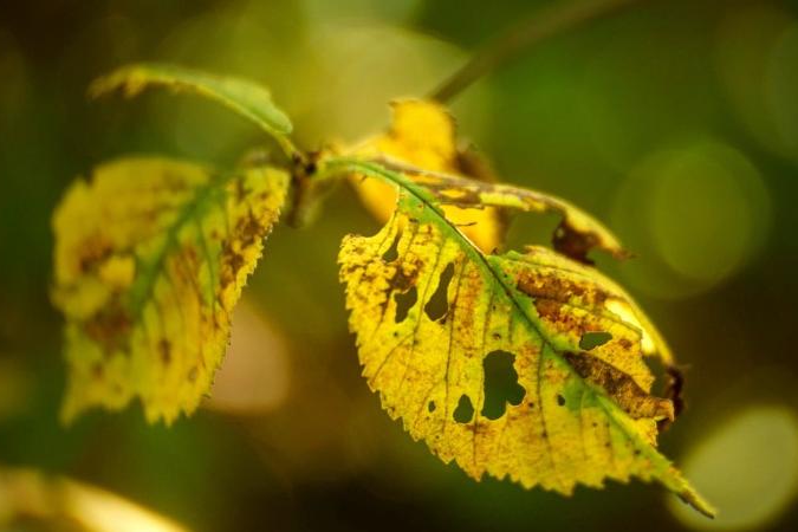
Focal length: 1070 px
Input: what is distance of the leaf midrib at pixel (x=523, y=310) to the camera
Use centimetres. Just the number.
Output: 14
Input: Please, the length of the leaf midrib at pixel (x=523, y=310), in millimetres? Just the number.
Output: 70
